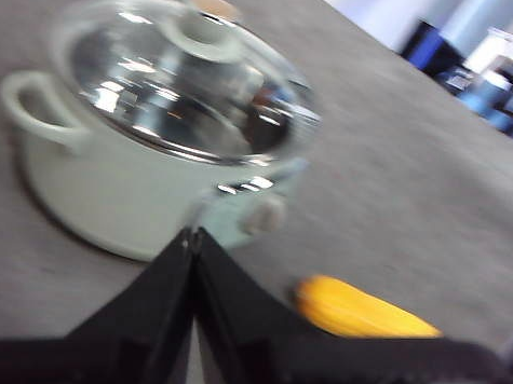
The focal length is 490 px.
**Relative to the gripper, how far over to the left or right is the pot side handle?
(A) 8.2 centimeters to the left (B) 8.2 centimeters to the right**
(A)

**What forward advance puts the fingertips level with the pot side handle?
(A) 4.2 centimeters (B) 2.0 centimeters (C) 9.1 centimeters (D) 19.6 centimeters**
(D)

